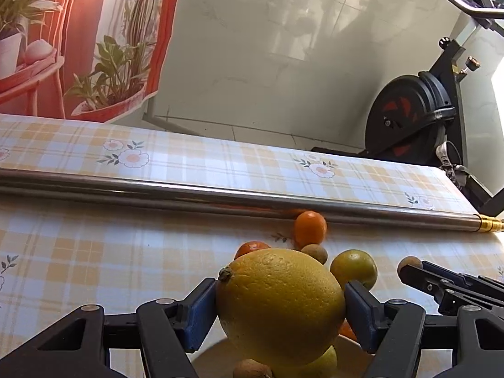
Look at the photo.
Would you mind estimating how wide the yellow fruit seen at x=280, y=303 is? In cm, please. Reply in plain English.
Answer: Roughly 5.0 centimetres.
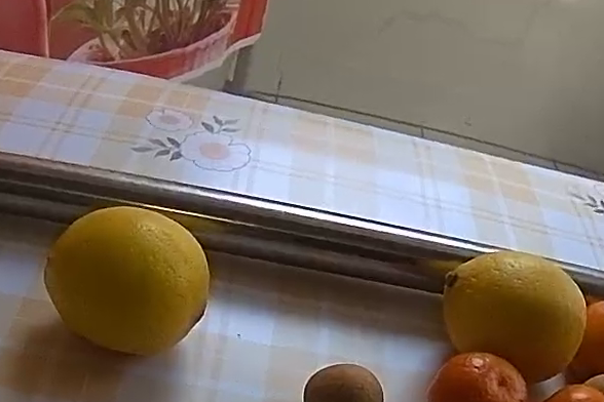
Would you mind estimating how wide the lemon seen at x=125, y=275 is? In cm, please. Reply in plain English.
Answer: Roughly 6.0 centimetres.
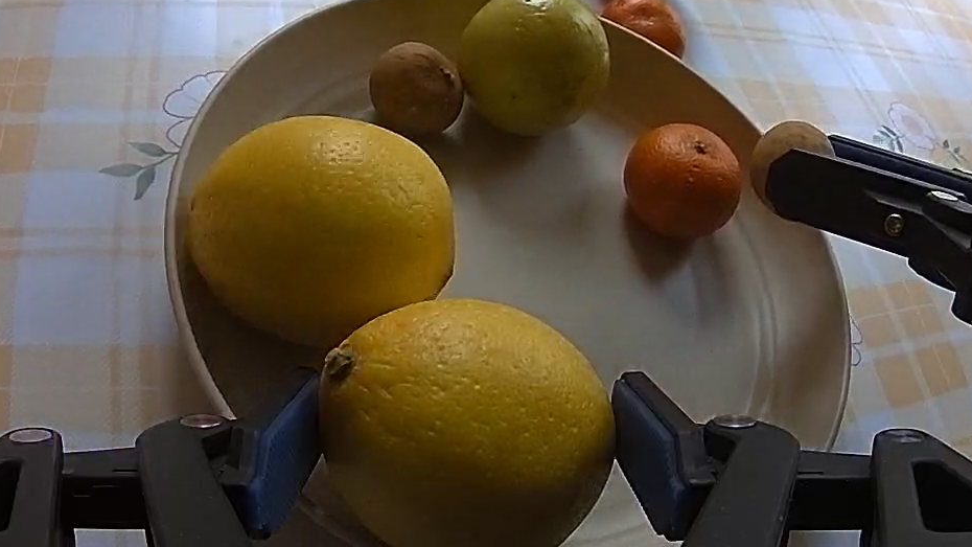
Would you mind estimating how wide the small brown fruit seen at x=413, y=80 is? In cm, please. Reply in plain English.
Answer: Roughly 2.7 centimetres.
